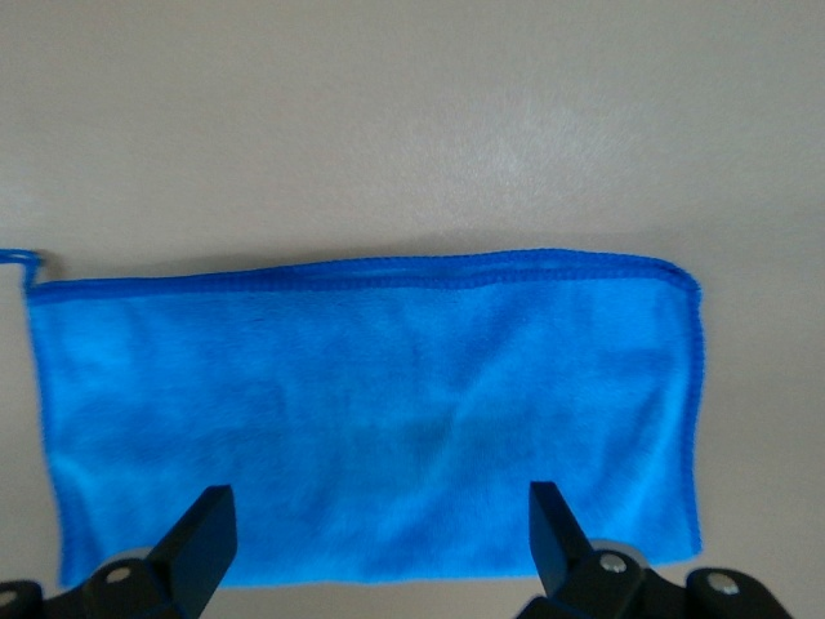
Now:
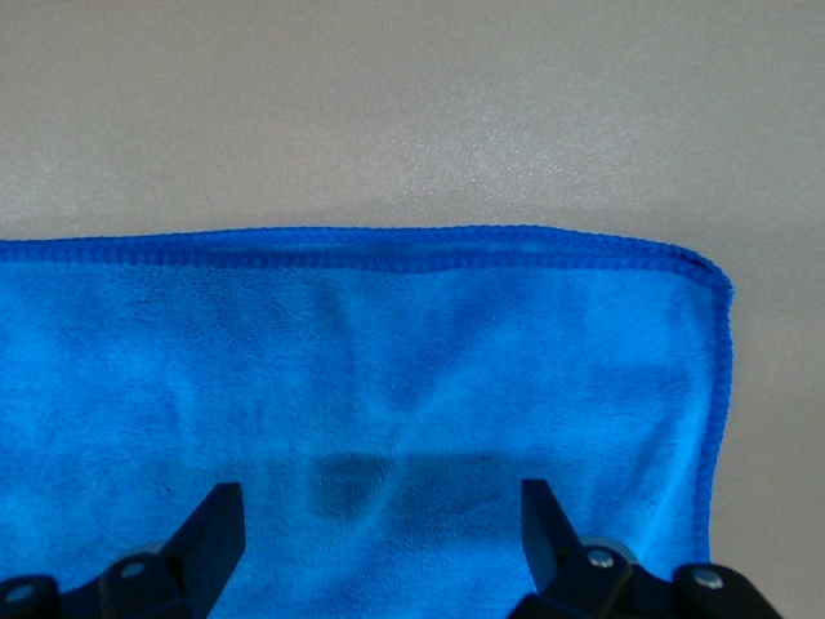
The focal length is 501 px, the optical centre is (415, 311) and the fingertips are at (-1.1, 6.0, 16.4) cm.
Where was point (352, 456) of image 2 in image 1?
[419, 429]
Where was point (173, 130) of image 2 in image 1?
[275, 188]
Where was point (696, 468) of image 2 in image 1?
[681, 426]
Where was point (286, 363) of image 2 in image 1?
[368, 360]
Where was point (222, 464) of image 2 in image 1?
[320, 440]
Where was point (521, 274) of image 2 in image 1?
[543, 285]
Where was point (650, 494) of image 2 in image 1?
[647, 446]
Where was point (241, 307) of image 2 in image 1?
[332, 320]
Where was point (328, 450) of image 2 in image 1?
[401, 425]
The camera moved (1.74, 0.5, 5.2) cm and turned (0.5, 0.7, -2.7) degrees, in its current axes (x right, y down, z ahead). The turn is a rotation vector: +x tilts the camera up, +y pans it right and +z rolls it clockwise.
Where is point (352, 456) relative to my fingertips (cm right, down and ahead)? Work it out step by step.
In image 1: (419, 429)
Lens distortion: small
Corrected for the turn = (419, 429) rotated by (-0.5, -0.7, 2.7) degrees = (407, 434)
Disparity in x = 407 − 352 = 55 px
Pixels from centre = 407 − 415 = -8 px
Depth = (focal length × move right − pixels from centre × move ahead) / disparity = (501 × 1.74 − (-8) × 5.2) / 55 = (871.74 − (-41.6)) / 55 = 913.34 / 55 = 16.6 cm
Right of the camera = (x − centre x) × depth / focal length = (352 − 415) × 16.6 / 501 = -2.1 cm
Down from the camera = (y − centre y) × depth / focal length = (456 − 311) × 16.6 / 501 = 4.8 cm
Offset = (right, down, depth) − fingertips = (-2.1, 4.8, 16.6) − (-1.1, 6.0, 16.4) = (-1.0, -1.2, 0.2) cm
Would closing now pinch that exact spot? maybe
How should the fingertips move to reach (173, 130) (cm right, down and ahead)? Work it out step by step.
In image 1: (275, 188)
Lens distortion: small
Corrected for the turn = (275, 188) rotated by (-0.5, -0.7, 2.7) degrees = (275, 186)
Disparity in x = 275 − 173 = 102 px
Pixels from centre = 275 − 415 = -140 px
Depth = (focal length × move right − pixels from centre × move ahead) / disparity = (501 × 1.74 − (-140) × 5.2) / 102 = (871.74 − (-728)) / 102 = 1599.74 / 102 = 15.7 cm
Right of the camera = (x − centre x) × depth / focal length = (173 − 415) × 15.7 / 501 = -7.6 cm
Down from the camera = (y − centre y) × depth / focal length = (130 − 311) × 15.7 / 501 = -5.7 cm
Offset = (right, down, depth) − fingertips = (-7.6, -5.7, 15.7) − (-1.1, 6.0, 16.4) = (-6.5, -11.7, -0.7) cm
Would closing now pinch that exact spot? no
